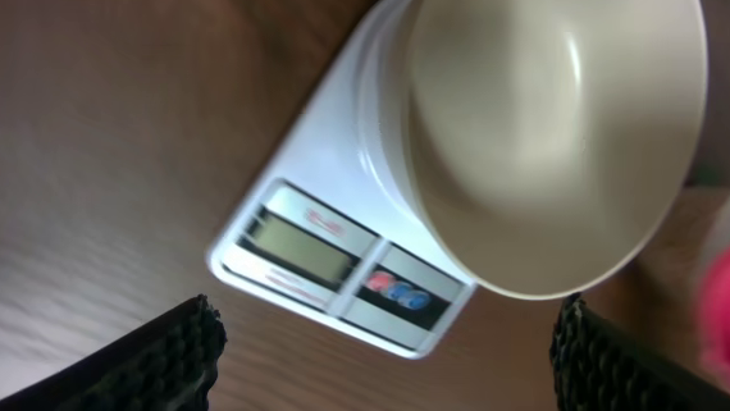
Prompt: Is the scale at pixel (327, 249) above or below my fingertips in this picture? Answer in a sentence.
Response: The scale at pixel (327, 249) appears above the fingertips in the picture.

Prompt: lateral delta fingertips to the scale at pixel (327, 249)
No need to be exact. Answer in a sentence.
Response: That's 0.03 m left.

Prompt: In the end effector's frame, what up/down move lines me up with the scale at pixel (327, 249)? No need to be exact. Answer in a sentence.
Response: The gripper should go 0.06 m down.

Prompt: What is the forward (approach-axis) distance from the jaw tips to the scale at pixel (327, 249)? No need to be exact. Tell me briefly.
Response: 0.11 m.

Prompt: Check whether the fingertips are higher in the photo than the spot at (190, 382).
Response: Yes.

